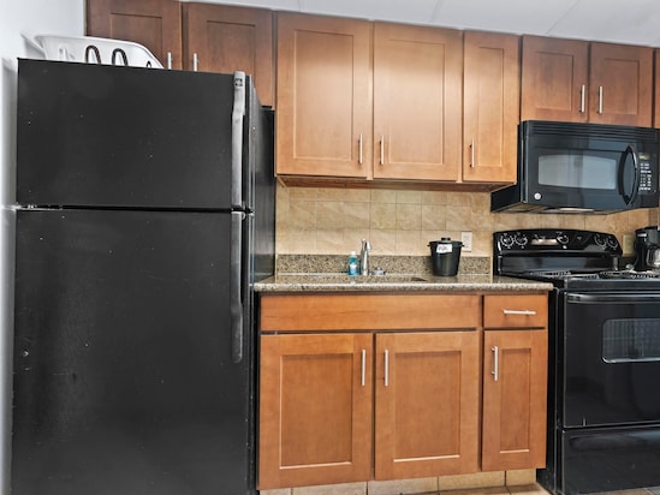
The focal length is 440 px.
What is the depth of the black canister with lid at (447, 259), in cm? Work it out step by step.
Opposite edges: (445, 237), (445, 277)
True size ≈ 20.3 cm
Apparent size = 277 − 237 = 40 px
Distance = focal length × true size / apparent size = 440 × 20.3 / 40 = 223.3 cm
